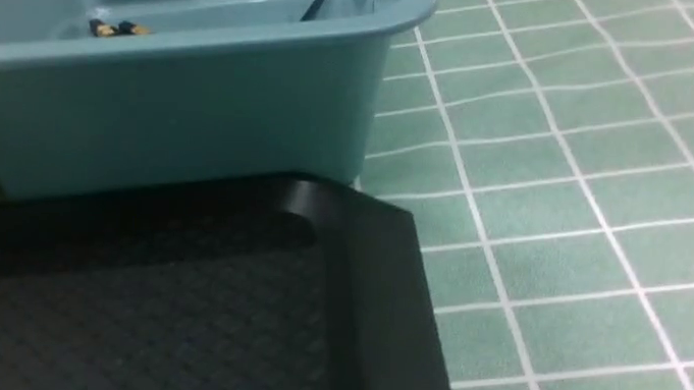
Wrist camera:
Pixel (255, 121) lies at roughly 15.2 inches from the camera.
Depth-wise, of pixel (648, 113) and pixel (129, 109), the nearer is pixel (129, 109).
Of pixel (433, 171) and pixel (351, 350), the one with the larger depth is pixel (433, 171).
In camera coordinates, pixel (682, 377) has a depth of 12.5 inches.
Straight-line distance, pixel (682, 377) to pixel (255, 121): 7.5 inches.
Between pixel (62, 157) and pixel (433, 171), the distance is 6.6 inches.
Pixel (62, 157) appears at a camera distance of 15.6 inches.
